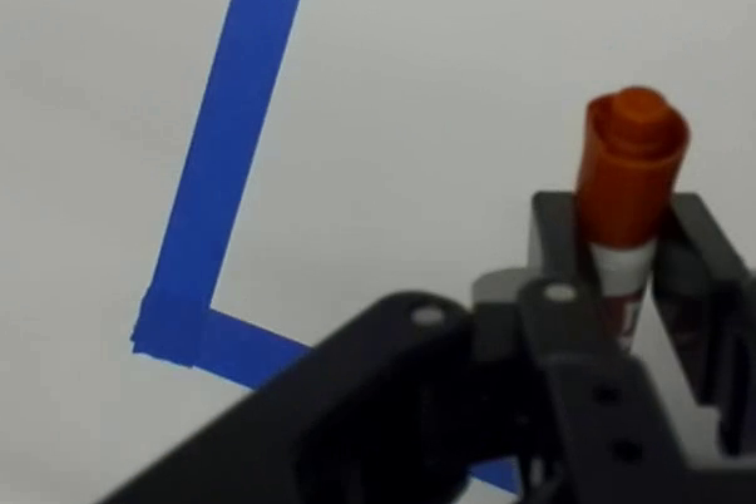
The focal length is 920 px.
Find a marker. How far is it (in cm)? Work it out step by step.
Pixel: (633, 152)
Edge pixels: (576, 200), (659, 224)
Size in the image = √((659 − 576)² + (224 − 200)²) = 86 px
Actual size ≈ 1.5 cm
Distance = focal length × actual size ÷ size in the image = 920 × 1.5 ÷ 86 = 16.0 cm
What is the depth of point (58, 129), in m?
0.34
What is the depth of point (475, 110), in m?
0.31
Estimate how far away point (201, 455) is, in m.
0.09
